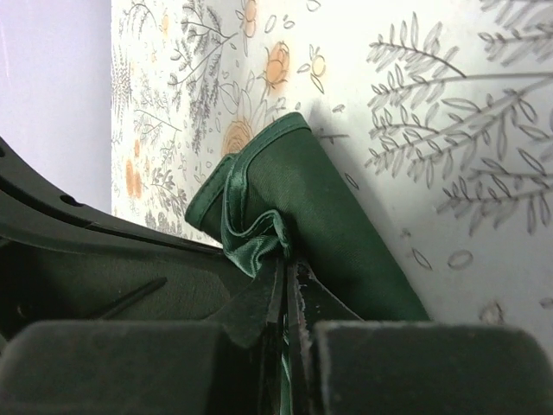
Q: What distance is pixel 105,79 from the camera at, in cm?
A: 52.4 centimeters
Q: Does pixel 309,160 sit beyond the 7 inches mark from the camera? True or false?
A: false
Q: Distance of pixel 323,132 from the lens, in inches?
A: 5.6 inches
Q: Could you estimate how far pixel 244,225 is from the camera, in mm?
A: 141 millimeters
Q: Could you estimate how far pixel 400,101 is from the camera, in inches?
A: 4.3 inches
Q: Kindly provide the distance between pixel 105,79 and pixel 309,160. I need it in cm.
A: 49.3 centimeters
